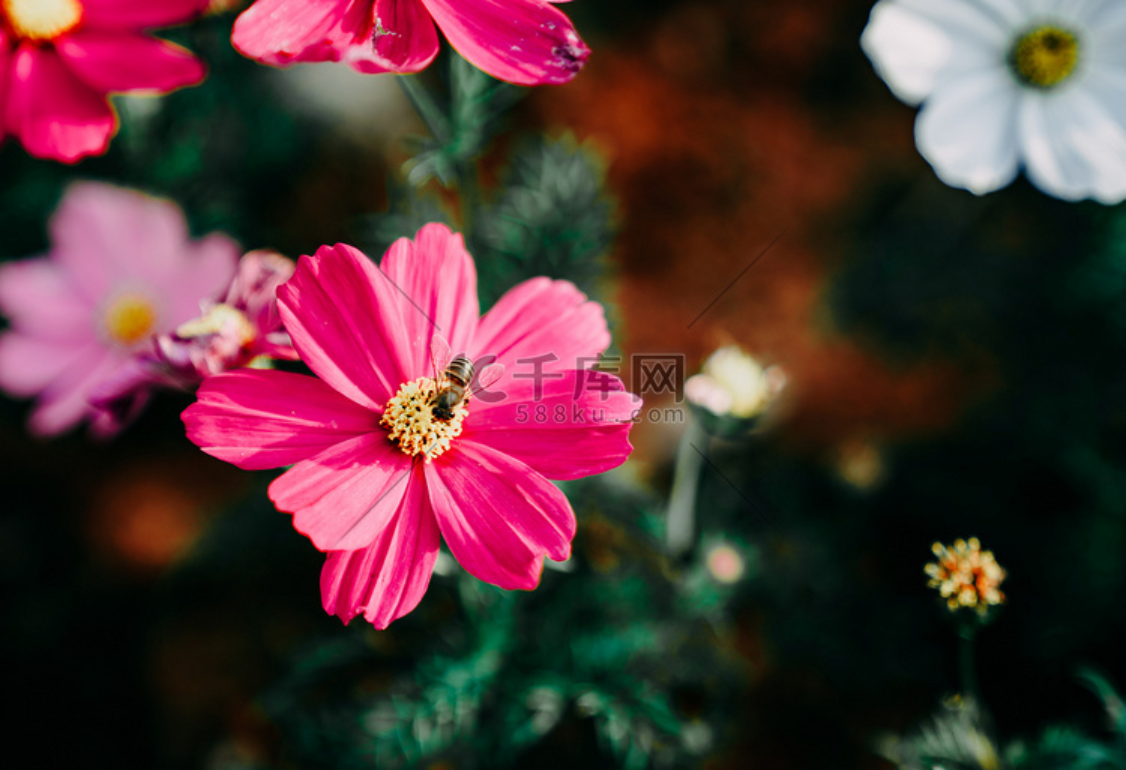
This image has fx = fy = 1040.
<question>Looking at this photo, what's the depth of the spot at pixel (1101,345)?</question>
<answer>~30.0 cm</answer>
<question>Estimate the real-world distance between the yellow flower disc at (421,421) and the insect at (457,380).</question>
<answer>~0.9 cm</answer>
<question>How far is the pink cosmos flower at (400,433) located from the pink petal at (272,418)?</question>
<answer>~2.1 cm</answer>
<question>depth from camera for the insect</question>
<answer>~17.3 cm</answer>
